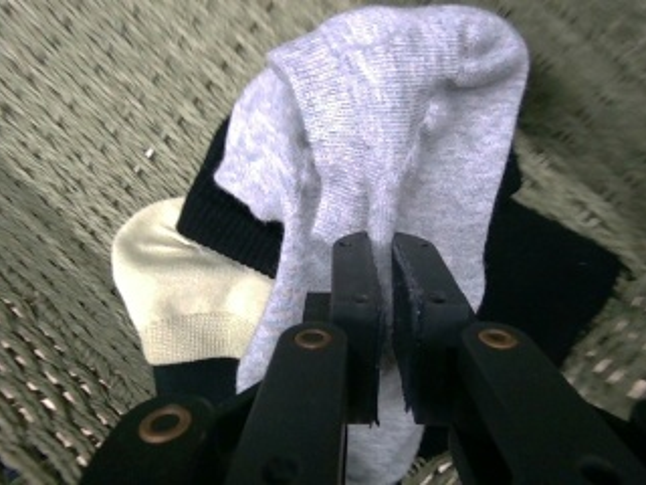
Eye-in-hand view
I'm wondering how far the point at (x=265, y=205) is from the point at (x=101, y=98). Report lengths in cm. 11.4
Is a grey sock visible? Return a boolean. True
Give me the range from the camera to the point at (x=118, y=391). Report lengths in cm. 21.3
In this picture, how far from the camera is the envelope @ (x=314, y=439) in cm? No envelope visible
